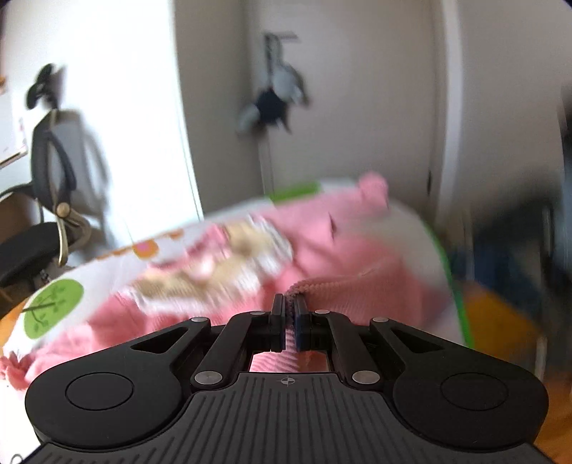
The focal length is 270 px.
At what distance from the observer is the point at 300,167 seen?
47.38 inches

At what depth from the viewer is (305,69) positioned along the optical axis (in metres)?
0.961

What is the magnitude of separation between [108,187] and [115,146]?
0.181 metres

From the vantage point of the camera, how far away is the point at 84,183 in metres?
0.865

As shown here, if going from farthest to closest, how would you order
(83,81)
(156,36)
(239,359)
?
(83,81) → (156,36) → (239,359)

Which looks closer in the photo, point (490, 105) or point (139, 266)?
point (139, 266)

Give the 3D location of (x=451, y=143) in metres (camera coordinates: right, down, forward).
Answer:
(0.722, -0.410, 0.992)

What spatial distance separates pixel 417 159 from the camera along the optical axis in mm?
1076

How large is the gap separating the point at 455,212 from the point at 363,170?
512 mm

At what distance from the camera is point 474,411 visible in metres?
0.042

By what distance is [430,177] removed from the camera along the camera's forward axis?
1103mm

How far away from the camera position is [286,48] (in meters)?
0.924

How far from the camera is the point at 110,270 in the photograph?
1.199ft

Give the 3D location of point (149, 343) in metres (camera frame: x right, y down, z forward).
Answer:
(-0.044, 0.034, 0.072)

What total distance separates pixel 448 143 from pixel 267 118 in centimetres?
79.8

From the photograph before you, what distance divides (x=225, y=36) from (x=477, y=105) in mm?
1056

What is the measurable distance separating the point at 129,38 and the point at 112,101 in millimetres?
224

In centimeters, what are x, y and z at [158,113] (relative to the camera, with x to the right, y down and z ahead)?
(-38.0, -35.6, 66.4)

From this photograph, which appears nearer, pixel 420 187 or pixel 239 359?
pixel 239 359

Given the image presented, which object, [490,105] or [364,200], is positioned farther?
[490,105]

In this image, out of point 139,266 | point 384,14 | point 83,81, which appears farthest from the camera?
point 384,14

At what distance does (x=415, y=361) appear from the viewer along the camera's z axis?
6.3 centimetres

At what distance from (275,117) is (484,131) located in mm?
917
